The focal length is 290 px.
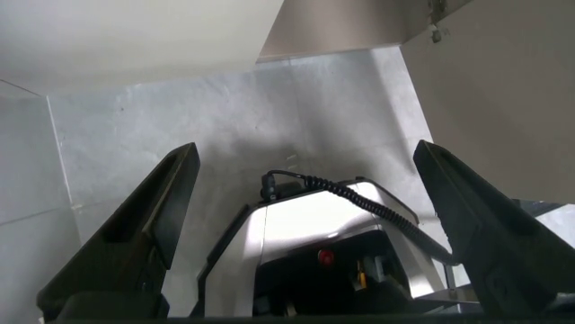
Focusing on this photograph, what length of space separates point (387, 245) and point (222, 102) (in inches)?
19.35

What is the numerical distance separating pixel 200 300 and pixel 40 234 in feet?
1.01

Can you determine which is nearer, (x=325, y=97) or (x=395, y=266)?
(x=395, y=266)

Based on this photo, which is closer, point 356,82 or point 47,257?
point 47,257

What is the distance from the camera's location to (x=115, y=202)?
645 millimetres

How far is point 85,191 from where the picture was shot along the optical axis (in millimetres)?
628

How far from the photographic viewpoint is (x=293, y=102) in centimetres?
76.2

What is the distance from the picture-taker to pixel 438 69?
657 mm

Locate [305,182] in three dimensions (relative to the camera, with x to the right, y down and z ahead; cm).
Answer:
(3.2, 2.8, 52.7)

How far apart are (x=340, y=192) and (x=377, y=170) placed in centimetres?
35.8

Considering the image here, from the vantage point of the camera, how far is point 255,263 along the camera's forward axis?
0.51 m

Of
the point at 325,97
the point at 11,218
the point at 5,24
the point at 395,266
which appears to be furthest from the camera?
the point at 325,97

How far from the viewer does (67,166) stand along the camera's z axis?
61.6 centimetres

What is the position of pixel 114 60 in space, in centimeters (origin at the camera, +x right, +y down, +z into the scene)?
(-25.3, -15.4, 42.0)

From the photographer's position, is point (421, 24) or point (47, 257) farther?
point (421, 24)

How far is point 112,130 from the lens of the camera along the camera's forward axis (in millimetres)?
638

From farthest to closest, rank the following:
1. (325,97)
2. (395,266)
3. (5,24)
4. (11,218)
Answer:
(325,97) → (395,266) → (11,218) → (5,24)

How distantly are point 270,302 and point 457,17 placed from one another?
663 millimetres

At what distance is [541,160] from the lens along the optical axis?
521 millimetres

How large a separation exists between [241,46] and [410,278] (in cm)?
54.7

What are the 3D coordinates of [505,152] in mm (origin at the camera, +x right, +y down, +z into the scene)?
(435, -28, 578)

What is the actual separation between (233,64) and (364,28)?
1.095 feet

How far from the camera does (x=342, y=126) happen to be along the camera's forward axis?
807mm
